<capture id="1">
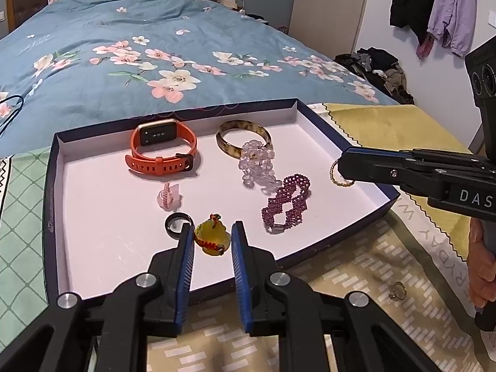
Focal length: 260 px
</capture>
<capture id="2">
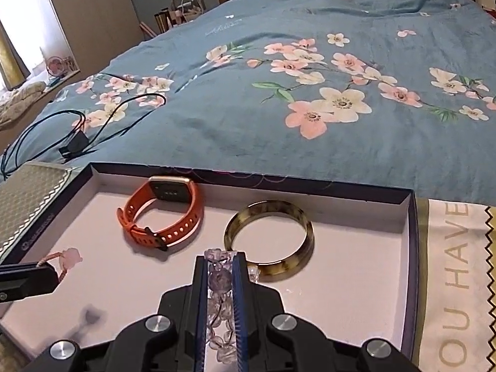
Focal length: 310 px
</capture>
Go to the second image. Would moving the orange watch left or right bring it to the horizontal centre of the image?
right
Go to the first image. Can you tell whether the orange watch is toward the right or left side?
left
